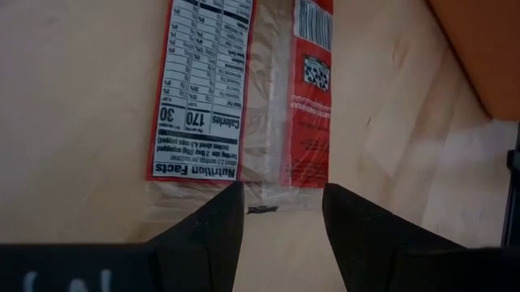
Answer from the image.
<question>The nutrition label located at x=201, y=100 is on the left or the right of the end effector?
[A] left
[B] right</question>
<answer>[A]</answer>
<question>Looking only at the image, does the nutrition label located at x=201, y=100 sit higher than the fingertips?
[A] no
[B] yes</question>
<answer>[B]</answer>
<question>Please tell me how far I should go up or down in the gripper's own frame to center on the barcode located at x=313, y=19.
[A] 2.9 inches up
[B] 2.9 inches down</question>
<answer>[A]</answer>
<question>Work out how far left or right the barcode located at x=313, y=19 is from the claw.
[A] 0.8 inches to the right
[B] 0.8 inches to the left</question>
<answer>[A]</answer>
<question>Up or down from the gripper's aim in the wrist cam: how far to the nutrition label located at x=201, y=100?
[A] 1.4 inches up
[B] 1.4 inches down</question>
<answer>[A]</answer>
